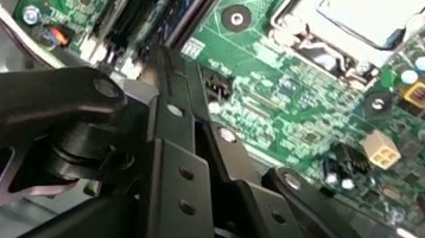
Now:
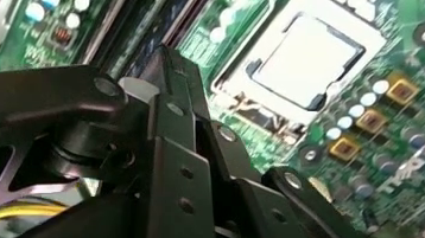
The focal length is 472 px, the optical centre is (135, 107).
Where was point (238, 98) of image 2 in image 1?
[300, 36]
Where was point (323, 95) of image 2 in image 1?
[402, 30]
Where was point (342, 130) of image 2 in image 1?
[419, 73]
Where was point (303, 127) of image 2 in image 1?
[374, 69]
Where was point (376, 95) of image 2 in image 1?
out of view
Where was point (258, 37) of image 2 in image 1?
out of view
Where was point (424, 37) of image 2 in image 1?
out of view
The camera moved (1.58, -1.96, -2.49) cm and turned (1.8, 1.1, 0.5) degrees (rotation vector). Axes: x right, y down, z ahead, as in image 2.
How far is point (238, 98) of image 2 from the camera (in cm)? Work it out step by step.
In image 1: (300, 36)
Lens distortion: small
Without the rotation = (300, 36) rotated by (-1.8, -1.1, -0.5) degrees = (289, 50)
Disparity in x = 289 - 238 = 51 px
Pixels from centre = 289 - 135 = 154 px
Depth = (focal length * move right - pixels from centre * move ahead) / disparity = (472 * 1.58 - 154 * (-2.49)) / 51 = (745.76 - (-383.46)) / 51 = 1129.22 / 51 = 22.1 cm
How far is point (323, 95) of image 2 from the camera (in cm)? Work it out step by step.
In image 1: (402, 30)
Lens distortion: small
Without the rotation = (402, 30) rotated by (-1.8, -1.1, -0.5) degrees = (388, 44)
Disparity in x = 388 - 323 = 65 px
Pixels from centre = 388 - 135 = 253 px
Depth = (focal length * move right - pixels from centre * move ahead) / disparity = (472 * 1.58 - 253 * (-2.49)) / 65 = (745.76 - (-629.97)) / 65 = 1375.73 / 65 = 21.2 cm
